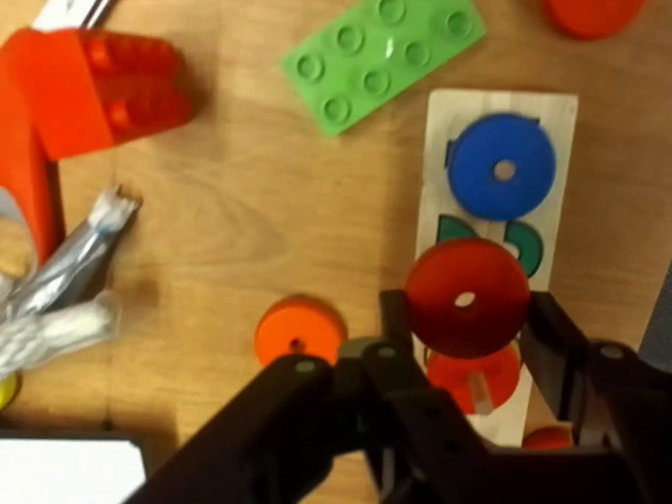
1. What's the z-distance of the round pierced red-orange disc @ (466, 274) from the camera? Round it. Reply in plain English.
The distance between the camera and the round pierced red-orange disc @ (466, 274) comes out to 6 inches.
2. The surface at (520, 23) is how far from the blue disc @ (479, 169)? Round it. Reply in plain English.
The blue disc @ (479, 169) and the surface at (520, 23) sit about 2 inches from each other.
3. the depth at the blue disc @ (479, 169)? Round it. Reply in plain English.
The range from the camera to the blue disc @ (479, 169) is 8 inches.
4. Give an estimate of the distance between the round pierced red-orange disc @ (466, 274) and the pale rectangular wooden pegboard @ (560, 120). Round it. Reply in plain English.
The real-world distance between the round pierced red-orange disc @ (466, 274) and the pale rectangular wooden pegboard @ (560, 120) is approximately 3 inches.
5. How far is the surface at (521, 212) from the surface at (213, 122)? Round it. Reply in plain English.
The segment joining the surface at (521, 212) and the surface at (213, 122) has a length of 5 inches.
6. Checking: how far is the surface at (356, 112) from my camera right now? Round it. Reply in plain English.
The camera is separated from the surface at (356, 112) by 7 inches.
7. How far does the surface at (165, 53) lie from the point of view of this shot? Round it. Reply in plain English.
The distance from the camera to the surface at (165, 53) is 8 inches.
